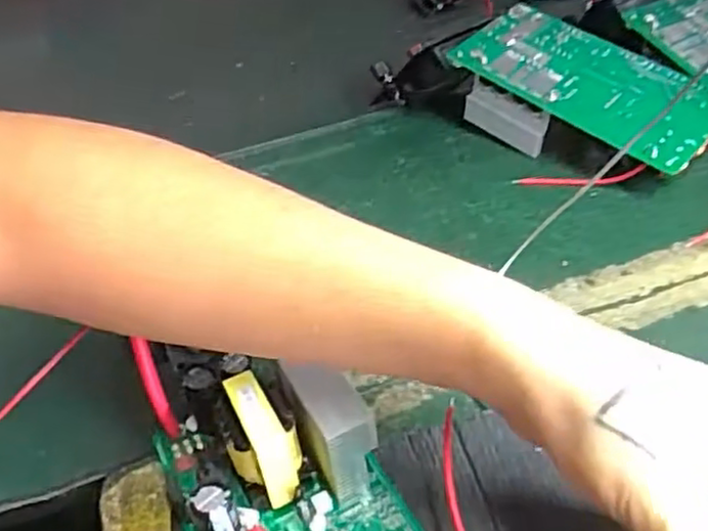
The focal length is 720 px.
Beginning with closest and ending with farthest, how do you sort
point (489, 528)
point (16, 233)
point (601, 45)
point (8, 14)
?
point (16, 233)
point (489, 528)
point (601, 45)
point (8, 14)

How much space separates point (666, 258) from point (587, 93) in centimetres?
13.7

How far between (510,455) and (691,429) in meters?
0.131

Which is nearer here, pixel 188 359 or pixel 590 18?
pixel 188 359

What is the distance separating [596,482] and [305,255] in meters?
0.126

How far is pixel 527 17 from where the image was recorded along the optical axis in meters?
0.560

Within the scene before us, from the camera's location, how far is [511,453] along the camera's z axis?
350mm

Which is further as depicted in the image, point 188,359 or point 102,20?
point 102,20

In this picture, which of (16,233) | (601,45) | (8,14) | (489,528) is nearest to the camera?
(16,233)

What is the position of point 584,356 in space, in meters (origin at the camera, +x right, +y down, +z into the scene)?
(0.077, 0.030, 0.239)

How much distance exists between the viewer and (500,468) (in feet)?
1.135

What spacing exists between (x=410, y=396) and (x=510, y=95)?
256mm

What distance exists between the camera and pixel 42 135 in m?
0.276

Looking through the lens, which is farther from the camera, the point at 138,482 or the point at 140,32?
the point at 140,32

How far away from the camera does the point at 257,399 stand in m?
0.333

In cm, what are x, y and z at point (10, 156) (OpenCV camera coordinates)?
(-12.7, -4.1, 26.5)

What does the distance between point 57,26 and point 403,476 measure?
1207 mm

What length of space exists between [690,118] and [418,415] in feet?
0.932

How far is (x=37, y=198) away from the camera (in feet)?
0.848

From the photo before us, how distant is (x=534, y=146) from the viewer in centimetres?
53.7

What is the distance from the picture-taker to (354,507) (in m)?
0.333

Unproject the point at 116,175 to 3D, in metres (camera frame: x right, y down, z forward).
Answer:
(-0.090, -0.034, 0.271)

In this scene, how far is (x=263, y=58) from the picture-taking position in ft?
4.262
